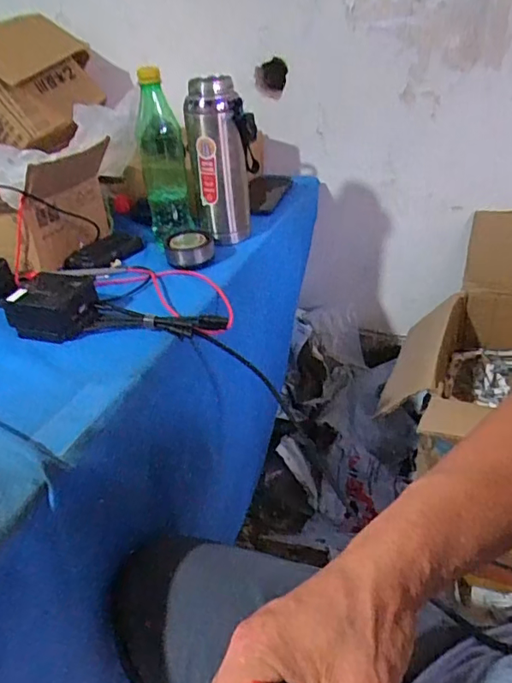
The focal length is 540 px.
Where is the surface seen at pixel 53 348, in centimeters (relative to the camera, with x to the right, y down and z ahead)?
(-22.3, 0.8, 59.3)

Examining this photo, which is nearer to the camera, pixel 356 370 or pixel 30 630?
pixel 30 630

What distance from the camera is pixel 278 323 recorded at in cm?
100.0

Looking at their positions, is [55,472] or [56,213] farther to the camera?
[56,213]

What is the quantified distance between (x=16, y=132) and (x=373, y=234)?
652 millimetres

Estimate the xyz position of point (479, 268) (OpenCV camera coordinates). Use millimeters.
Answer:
(425, -139, 1023)

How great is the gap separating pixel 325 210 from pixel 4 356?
0.636 meters

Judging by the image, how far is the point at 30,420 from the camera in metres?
0.494

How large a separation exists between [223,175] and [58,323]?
12.10 inches

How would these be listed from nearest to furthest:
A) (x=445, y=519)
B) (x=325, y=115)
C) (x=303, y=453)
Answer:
(x=445, y=519) → (x=325, y=115) → (x=303, y=453)

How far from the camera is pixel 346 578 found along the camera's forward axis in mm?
258

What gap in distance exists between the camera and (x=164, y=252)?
0.730 metres

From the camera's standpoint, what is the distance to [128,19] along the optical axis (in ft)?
3.700

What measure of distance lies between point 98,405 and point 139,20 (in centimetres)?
95.1

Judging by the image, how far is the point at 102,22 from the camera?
1.185m

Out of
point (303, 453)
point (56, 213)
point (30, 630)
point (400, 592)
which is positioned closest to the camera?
point (400, 592)

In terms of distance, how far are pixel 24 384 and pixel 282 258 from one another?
51.2 centimetres

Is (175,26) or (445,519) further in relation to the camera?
(175,26)

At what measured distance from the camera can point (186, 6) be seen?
3.221 feet

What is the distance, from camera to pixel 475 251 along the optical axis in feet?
3.284

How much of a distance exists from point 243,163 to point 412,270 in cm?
46.0

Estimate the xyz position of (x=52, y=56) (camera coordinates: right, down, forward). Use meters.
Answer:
(-0.373, -0.522, 0.986)

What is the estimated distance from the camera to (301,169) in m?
1.040
